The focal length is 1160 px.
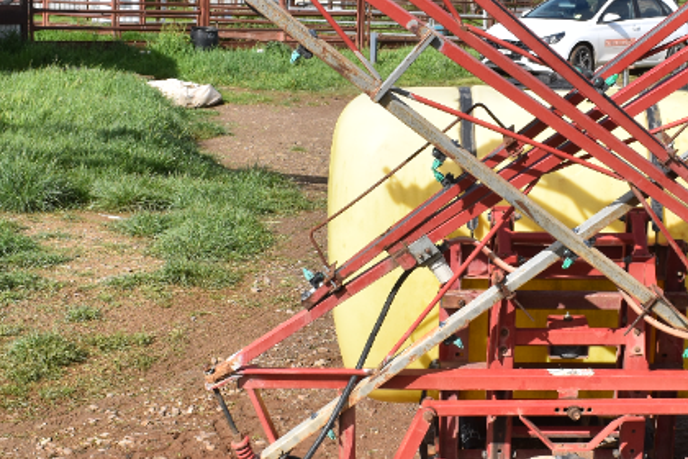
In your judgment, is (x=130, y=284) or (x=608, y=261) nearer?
(x=608, y=261)

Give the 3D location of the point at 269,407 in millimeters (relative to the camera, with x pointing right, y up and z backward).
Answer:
(-397, -961, -6382)

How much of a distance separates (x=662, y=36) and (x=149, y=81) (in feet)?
48.3

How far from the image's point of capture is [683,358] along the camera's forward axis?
4.94 metres

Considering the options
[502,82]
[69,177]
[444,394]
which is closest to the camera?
[502,82]

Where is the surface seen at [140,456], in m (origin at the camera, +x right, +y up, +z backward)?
(-0.97, -1.08, -5.70)

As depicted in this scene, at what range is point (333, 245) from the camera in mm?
5390

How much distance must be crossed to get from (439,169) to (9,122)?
31.1 feet

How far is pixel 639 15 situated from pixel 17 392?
646 inches

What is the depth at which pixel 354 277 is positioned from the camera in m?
4.78

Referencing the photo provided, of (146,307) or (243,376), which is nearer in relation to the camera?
(243,376)

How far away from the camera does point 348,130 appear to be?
17.8 ft

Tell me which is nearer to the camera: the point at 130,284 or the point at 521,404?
the point at 521,404

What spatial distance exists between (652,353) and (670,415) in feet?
0.90

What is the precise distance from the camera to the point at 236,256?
29.6ft

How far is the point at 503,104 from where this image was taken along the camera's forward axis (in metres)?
5.43

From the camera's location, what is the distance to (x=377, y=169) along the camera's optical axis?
5184 mm

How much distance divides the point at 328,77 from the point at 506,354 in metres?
15.8

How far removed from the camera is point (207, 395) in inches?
252

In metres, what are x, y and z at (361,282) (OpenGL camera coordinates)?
(0.07, -0.21, -4.70)

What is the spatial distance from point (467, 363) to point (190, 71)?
16.3 metres

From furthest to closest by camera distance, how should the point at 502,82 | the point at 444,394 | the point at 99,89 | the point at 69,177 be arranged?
the point at 99,89, the point at 69,177, the point at 444,394, the point at 502,82

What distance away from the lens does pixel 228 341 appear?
7244mm
